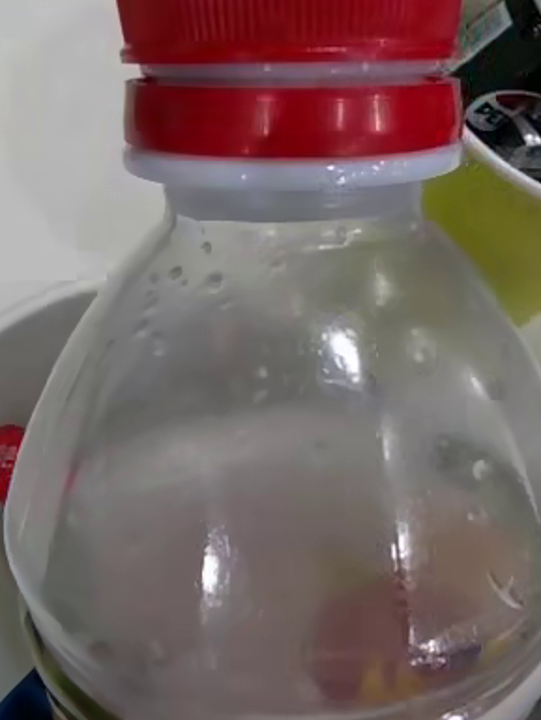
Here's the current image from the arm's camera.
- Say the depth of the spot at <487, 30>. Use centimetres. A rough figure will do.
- About 39 centimetres.
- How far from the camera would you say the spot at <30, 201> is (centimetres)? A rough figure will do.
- About 52 centimetres.
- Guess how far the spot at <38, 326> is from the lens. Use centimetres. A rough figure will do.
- About 28 centimetres.
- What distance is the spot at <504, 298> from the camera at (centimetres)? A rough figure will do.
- About 42 centimetres.
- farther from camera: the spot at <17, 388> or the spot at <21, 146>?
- The spot at <21, 146>.
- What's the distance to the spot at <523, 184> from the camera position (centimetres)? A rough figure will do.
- About 31 centimetres.
